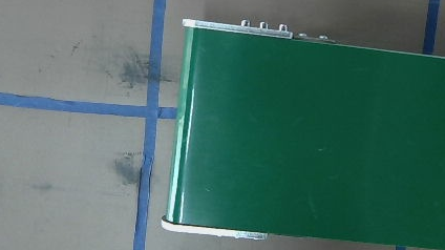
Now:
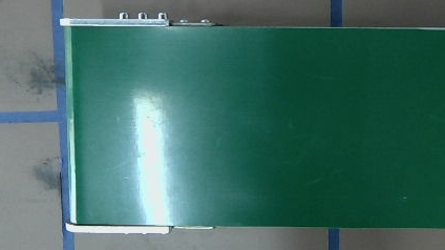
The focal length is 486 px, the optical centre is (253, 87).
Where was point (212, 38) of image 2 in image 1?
[333, 55]
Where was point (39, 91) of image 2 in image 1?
[130, 85]
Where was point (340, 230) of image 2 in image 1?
[407, 249]
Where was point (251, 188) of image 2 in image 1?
[350, 204]
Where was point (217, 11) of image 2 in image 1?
[316, 27]
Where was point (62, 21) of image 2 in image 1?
[185, 22]
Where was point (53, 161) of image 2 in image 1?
[134, 156]
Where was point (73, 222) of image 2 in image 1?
[170, 220]
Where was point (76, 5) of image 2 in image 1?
[179, 5]
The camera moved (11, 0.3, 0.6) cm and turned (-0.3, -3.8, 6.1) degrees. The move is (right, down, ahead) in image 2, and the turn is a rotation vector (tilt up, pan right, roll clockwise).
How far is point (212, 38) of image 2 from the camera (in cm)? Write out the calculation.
Match in image 1: (333, 55)
Lens distortion: small
Without the rotation = (333, 55) rotated by (0.3, 3.8, -6.1) degrees = (362, 42)
Disparity in x = 362 − 212 = 150 px
Pixels from centre = 362 − 253 = 109 px
Depth = (focal length × move right − pixels from centre × move ahead) ÷ disparity = (486 × 11 − 109 × 0.6) ÷ 150 = (5346 − 65.4) ÷ 150 = 5280.6 ÷ 150 = 35.2 cm
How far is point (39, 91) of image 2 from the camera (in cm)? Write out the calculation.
Match in image 1: (130, 85)
Lens distortion: small
Without the rotation = (130, 85) rotated by (0.3, 3.8, -6.1) degrees = (164, 94)
Disparity in x = 164 − 39 = 125 px
Pixels from centre = 164 − 253 = -89 px
Depth = (focal length × move right − pixels from centre × move ahead) ÷ disparity = (486 × 11 − (-89) × 0.6) ÷ 125 = (5346 − (-53.4)) ÷ 125 = 5399.4 ÷ 125 = 43.2 cm
